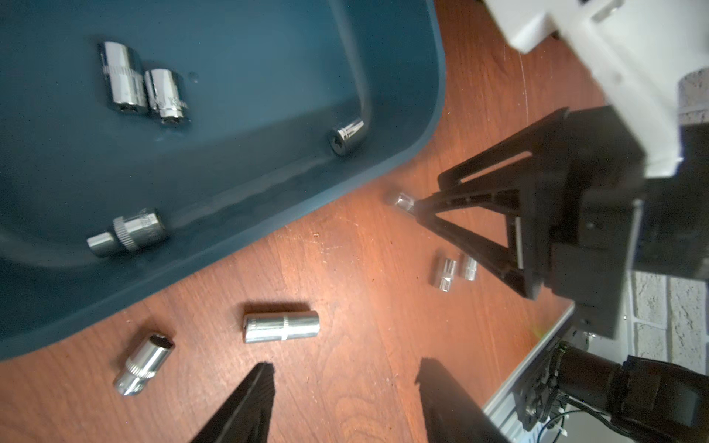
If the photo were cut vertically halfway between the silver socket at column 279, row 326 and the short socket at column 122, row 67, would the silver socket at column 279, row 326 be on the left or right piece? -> right
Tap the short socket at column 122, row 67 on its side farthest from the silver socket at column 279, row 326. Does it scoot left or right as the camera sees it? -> right
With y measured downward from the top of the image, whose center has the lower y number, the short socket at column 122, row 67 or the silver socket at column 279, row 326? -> the short socket
